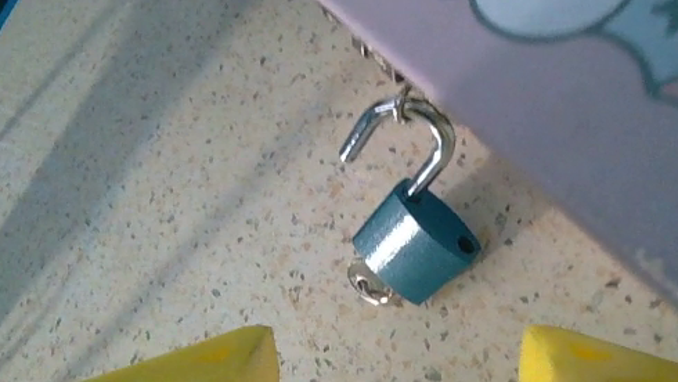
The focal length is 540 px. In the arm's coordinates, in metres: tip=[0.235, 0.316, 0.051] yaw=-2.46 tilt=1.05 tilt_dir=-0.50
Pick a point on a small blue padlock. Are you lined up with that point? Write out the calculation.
Small blue padlock: at (415, 241)
Spot straight below the gripper: (498, 371)
Error right in the image ≈ -0.008 m
Error up in the image ≈ 0.027 m
Image right, in the arm's axes = (cos(yaw), sin(yaw)) = (cos(-2.46), sin(-2.46)) = (-0.777, -0.630)
Image up, in the arm's axes = (-sin(yaw), cos(yaw)) = (0.630, -0.777)
Move = error right × image right + error up × image up = -0.008 × (-0.777, -0.630) + 0.027 × (0.630, -0.777) = (0.023, -0.016) m
Goal = tip + move = (0.235, 0.316) + (0.023, -0.016) = (0.258, 0.300) m
Length of the move = √(0.023² + (-0.016)²) = 0.028 m
Lined up (within 0.02 m)? 0.028 ≥ 0.02, so no
